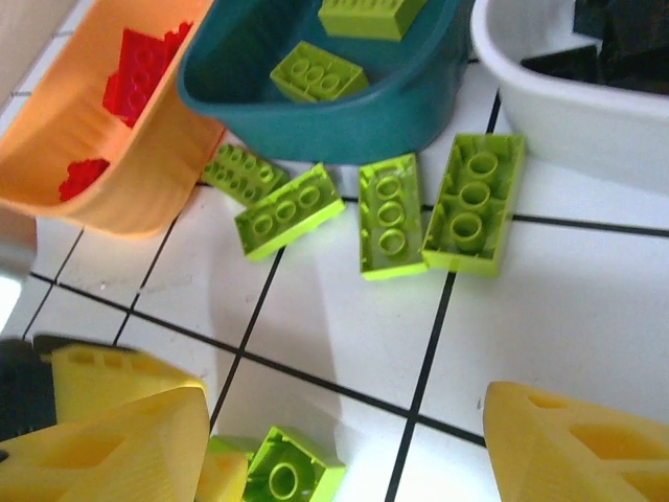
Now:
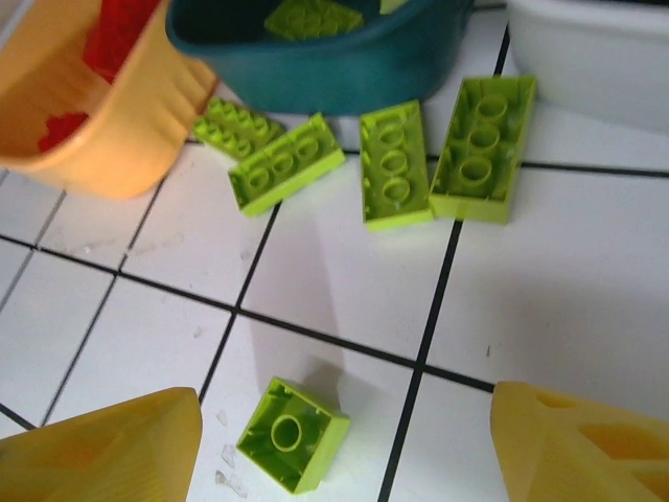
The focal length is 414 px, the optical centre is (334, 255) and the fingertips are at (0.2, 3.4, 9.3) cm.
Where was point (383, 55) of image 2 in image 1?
[380, 116]
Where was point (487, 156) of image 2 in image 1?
[477, 213]
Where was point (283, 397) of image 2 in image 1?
[281, 445]
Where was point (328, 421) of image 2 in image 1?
[323, 472]
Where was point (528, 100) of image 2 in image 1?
[517, 157]
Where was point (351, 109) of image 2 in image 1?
[351, 160]
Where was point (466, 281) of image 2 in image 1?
[459, 333]
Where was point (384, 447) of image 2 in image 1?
[377, 496]
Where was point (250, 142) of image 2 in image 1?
[256, 188]
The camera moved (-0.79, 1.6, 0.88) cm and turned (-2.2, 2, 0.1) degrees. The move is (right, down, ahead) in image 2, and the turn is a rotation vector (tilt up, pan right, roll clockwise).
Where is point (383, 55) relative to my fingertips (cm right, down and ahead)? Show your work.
Match in image 1: (380, 116)
Lens distortion: small
Without the rotation = (380, 116) rotated by (2.2, -2, -0.1) degrees = (366, 98)
Disparity in y = 98 − 55 = 43 px
Pixels from centre = 98 − 255 = -157 px
Depth = (focal length × move down − pixels from centre × move ahead) / disparity = (414 × 1.6 − (-157) × 0.88) / 43 = (662.4 − (-138.16)) / 43 = 800.56 / 43 = 18.6 cm
Right of the camera = (x − centre x) × depth / focal length = (383 − 334) × 18.6 / 414 = 2.2 cm
Down from the camera = (y − centre y) × depth / focal length = (55 − 255) × 18.6 / 414 = -9.0 cm
From the fingertips = (right, down, depth) − fingertips = (2.2, -9.0, 18.6) − (0.2, 3.4, 9.3) = (2.0, -12.4, 9.3) cm
Would closing now pinch that exact spot? no
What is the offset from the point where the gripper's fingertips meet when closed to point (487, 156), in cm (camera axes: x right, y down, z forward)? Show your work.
Match in image 1: (477, 213)
Lens distortion: small
Without the rotation = (477, 213) rotated by (2.2, -2, -0.1) degrees = (462, 197)
Disparity in y = 197 − 156 = 41 px
Pixels from centre = 197 − 255 = -58 px
Depth = (focal length × move down − pixels from centre × move ahead) / disparity = (414 × 1.6 − (-58) × 0.88) / 41 = (662.4 − (-51.04)) / 41 = 713.44 / 41 = 17.4 cm
Right of the camera = (x − centre x) × depth / focal length = (487 − 334) × 17.4 / 414 = 6.4 cm
Down from the camera = (y − centre y) × depth / focal length = (156 − 255) × 17.4 / 414 = -4.2 cm
From the fingertips = (right, down, depth) − fingertips = (6.4, -4.2, 17.4) − (0.2, 3.4, 9.3) = (6.2, -7.6, 8.1) cm
Would closing now pinch that exact spot? no
